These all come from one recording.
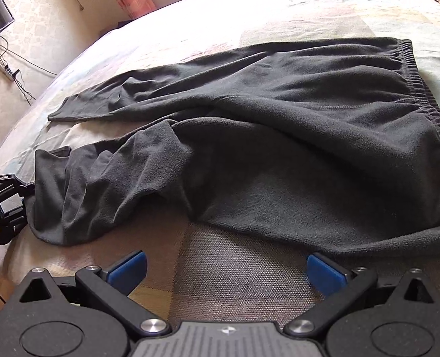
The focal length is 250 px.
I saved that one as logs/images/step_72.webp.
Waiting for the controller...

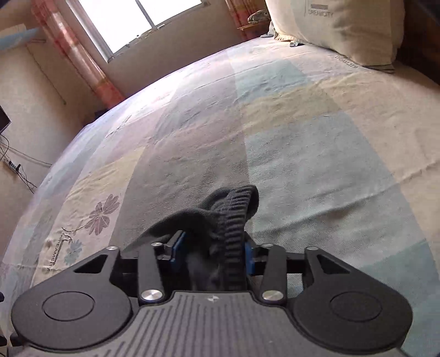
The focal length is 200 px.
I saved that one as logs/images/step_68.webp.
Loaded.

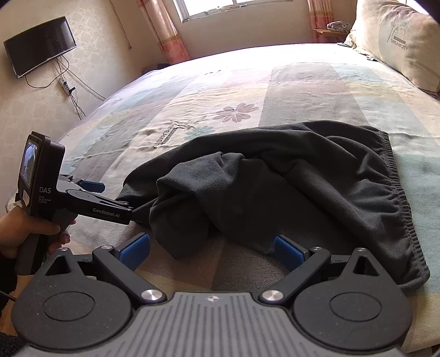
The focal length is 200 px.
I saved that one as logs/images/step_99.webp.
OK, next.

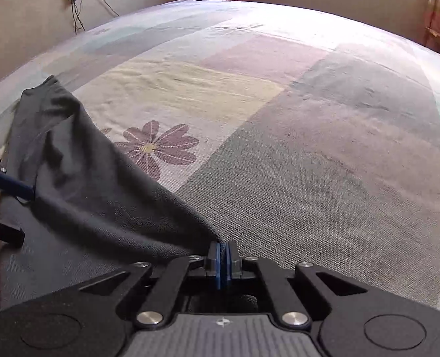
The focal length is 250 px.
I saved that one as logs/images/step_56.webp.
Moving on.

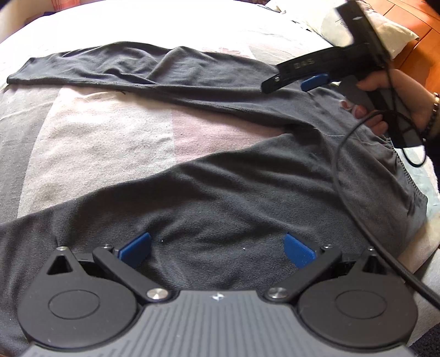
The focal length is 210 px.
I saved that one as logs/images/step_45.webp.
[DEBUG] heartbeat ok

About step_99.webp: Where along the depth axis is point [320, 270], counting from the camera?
Its depth is about 2.9 inches.

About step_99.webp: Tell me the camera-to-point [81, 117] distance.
64.7 inches from the camera.

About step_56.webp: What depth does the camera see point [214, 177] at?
It's about 8.5 inches away.

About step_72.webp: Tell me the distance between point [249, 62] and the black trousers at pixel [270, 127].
I get 7.1 inches.

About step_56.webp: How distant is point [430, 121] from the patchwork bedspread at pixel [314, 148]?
approx 9.1 inches

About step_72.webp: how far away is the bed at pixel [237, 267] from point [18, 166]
Around 26.0 inches, point to point.

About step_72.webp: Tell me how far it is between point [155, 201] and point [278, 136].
About 5.0 inches.

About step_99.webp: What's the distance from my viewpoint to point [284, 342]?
I'd estimate 1.5 inches.

